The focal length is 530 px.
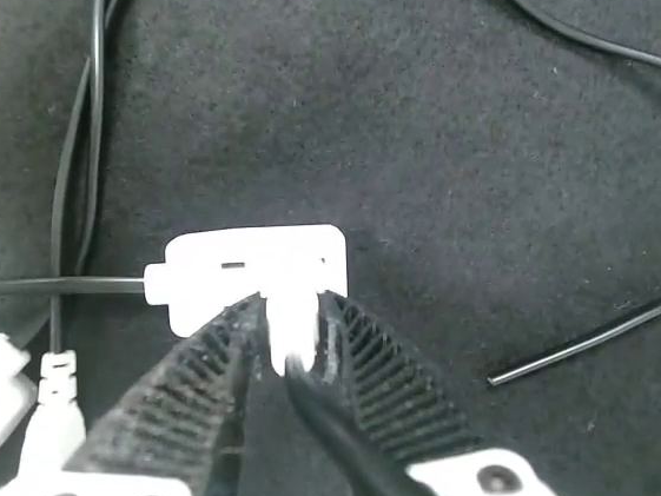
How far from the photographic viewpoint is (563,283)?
16.5 centimetres

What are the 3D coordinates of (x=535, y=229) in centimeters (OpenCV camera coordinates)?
(6.3, -0.6, 16.4)

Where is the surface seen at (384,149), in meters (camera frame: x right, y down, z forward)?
(0.016, -0.030, 0.161)

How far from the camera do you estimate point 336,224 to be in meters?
0.16

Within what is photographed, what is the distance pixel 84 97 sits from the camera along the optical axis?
156mm

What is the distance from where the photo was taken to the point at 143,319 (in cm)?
16.1

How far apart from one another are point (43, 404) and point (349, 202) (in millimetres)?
106

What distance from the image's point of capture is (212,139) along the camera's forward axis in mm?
159

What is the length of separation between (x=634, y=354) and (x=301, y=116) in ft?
0.41

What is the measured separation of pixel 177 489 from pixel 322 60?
12.4 centimetres

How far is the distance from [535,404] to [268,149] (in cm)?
11.4

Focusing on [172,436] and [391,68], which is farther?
[391,68]

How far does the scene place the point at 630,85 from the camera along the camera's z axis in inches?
6.39

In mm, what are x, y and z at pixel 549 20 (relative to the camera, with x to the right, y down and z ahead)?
(65, -68, 159)

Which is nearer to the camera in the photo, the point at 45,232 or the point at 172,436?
the point at 172,436

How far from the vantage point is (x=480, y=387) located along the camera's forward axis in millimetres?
166

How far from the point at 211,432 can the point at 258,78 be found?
0.11m

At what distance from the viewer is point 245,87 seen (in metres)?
0.16

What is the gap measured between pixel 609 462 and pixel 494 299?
63 millimetres

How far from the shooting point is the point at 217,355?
10.8 cm
